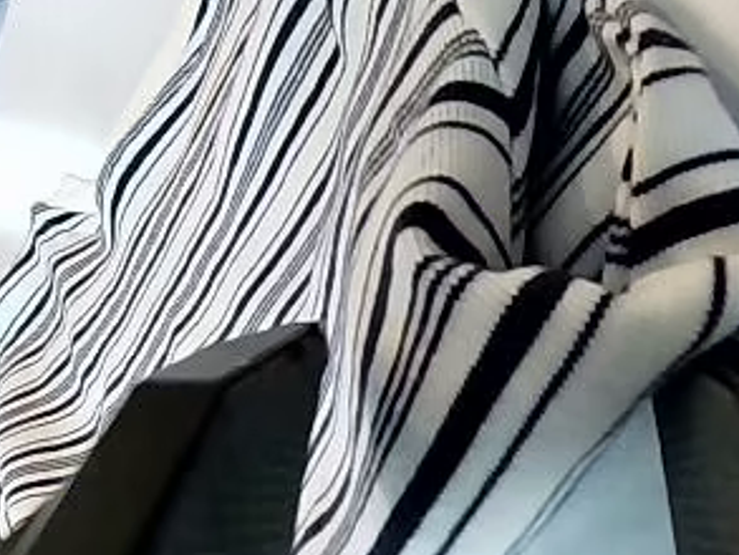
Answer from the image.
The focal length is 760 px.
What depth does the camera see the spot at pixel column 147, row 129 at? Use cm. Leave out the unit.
29.8

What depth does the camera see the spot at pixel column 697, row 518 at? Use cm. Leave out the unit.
7.1

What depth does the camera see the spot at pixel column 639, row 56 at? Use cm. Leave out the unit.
10.0

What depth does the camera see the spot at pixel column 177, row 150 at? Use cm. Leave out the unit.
27.1

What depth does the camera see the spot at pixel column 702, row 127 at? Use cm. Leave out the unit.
8.6

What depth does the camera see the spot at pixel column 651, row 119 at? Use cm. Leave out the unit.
9.0

